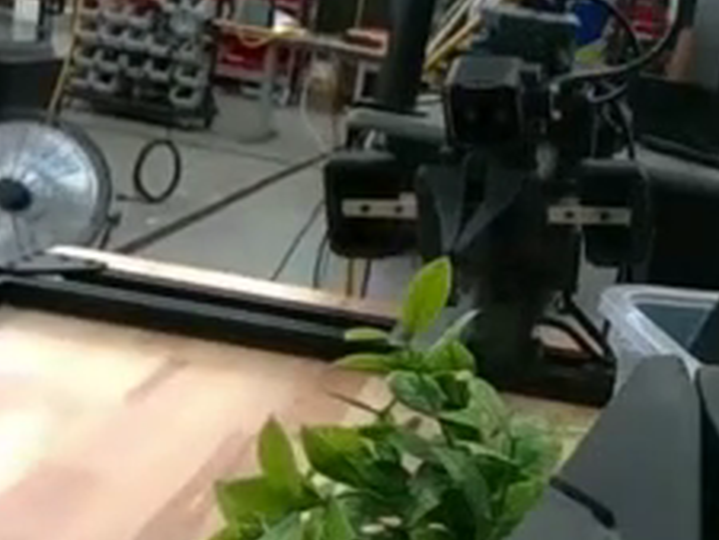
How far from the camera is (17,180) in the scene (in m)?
3.222

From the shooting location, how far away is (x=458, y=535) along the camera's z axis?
31.5 centimetres

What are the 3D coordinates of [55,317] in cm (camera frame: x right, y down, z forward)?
(-17.8, 2.8, 69.2)

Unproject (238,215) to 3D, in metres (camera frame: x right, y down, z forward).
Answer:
(-0.392, -0.189, 3.750)

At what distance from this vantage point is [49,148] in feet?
10.632

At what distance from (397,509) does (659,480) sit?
0.250 meters

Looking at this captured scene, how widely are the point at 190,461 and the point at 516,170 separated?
0.226m

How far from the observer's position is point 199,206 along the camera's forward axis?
376.5 cm

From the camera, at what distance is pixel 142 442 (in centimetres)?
54.7

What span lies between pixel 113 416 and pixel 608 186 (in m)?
0.286

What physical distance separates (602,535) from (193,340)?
2.024 ft

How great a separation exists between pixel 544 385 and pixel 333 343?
13.6 cm

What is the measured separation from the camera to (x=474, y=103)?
1.867 feet

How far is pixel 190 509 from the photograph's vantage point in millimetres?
491

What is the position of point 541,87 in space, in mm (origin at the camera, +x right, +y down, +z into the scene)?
(102, -102, 572)

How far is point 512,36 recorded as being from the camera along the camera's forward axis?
59.9cm

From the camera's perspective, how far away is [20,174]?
3.223m
